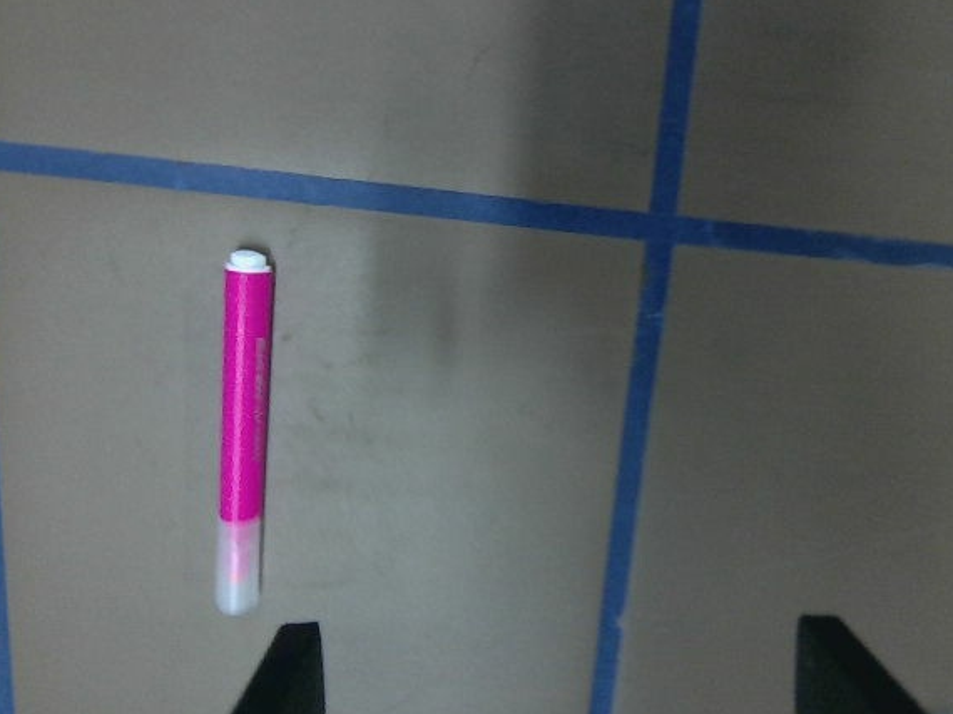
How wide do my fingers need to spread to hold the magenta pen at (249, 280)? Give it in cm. 1.5
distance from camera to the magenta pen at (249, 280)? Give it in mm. 262
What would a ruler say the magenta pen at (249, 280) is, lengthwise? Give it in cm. 13.8
